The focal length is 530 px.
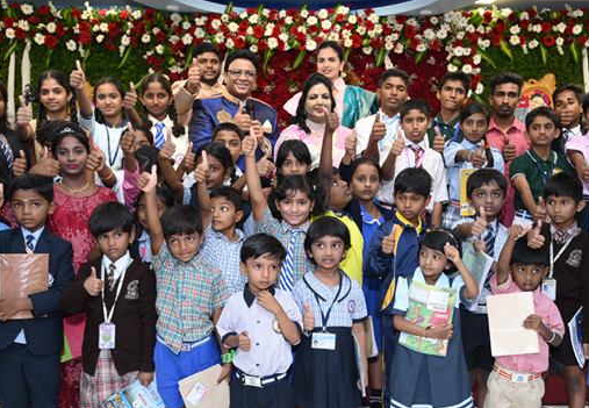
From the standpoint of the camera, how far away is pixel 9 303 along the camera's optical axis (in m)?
2.42

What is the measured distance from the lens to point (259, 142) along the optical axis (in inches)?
132

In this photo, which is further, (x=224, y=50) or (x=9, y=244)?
(x=224, y=50)

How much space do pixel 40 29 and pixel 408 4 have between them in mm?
4868

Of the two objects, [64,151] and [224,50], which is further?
[224,50]

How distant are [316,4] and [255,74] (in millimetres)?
4007

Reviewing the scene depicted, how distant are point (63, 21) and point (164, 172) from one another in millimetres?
5054

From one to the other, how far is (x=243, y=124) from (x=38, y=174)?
1243mm

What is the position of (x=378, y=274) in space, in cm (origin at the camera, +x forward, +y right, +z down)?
(270, 42, 36)

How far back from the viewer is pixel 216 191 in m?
2.80

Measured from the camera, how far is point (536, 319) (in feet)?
8.48

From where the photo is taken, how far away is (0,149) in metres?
3.11

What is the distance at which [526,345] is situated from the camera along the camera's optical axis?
2.59 meters

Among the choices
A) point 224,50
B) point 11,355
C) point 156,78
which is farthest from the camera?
point 224,50

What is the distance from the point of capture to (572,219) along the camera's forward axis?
2.88m

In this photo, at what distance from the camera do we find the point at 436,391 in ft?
8.25

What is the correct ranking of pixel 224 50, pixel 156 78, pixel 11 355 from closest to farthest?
pixel 11 355 < pixel 156 78 < pixel 224 50

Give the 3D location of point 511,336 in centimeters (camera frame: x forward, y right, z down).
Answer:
(261, 105, 64)

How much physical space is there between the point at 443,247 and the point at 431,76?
5.50 metres

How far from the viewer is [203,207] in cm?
285

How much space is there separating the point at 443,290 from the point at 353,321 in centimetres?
45

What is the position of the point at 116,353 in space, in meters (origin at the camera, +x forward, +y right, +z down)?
(2.48, -0.83, 0.70)

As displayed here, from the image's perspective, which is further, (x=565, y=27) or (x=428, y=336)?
(x=565, y=27)
